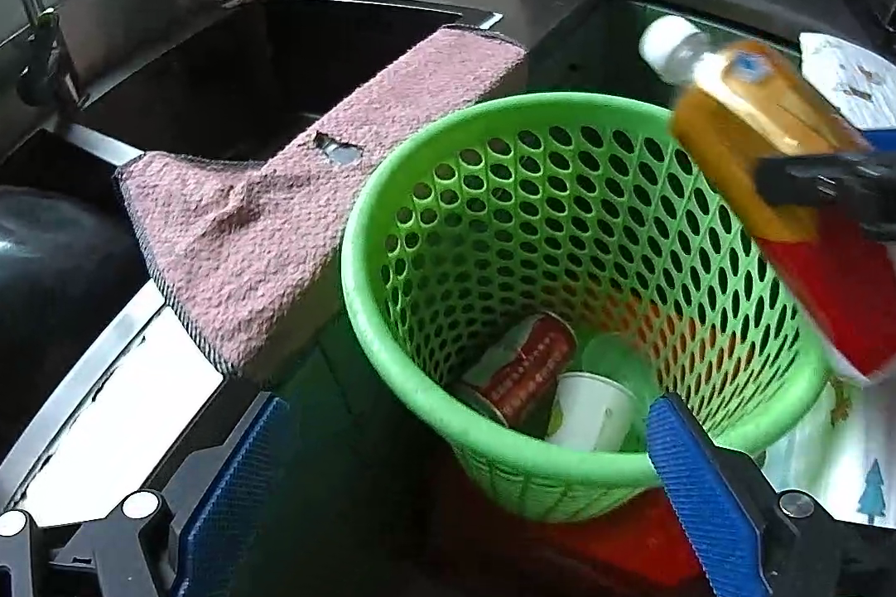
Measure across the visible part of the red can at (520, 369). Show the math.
Real size ≈ 6.6 cm
Edges: (494, 344), (551, 398)
Size in the image = √((551 − 494)² + (398 − 344)²) = 79 px
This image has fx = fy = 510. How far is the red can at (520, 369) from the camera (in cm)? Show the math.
Depth = focal length × real size / size in the image = 510 × 6.6 / 79 = 42.6 cm
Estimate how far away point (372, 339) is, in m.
0.21
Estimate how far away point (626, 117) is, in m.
0.34
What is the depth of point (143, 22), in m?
0.53
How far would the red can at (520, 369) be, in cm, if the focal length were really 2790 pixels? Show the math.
Depth = focal length × real size / size in the image = 2790 × 6.6 / 79 = 233.1 cm
